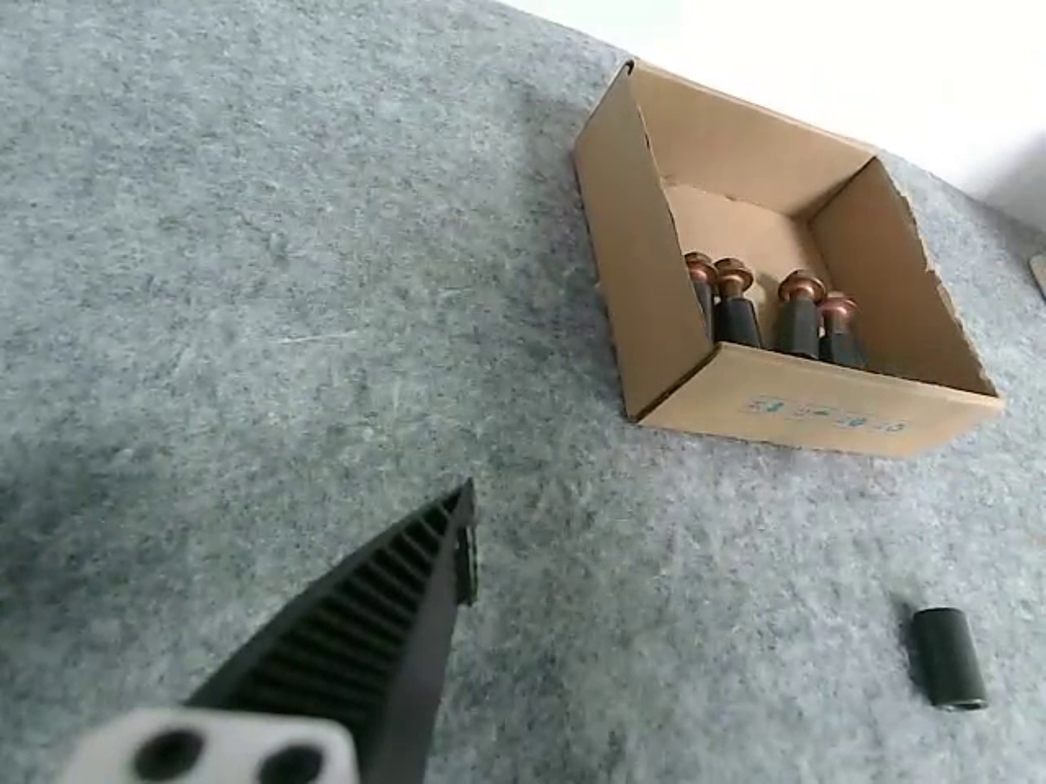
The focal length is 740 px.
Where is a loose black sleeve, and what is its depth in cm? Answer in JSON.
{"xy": [945, 655], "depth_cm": 27.0}
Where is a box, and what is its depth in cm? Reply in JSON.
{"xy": [785, 407], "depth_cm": 27.6}
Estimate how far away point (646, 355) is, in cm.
27.1
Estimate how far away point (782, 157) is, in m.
0.367
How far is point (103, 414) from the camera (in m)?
0.196
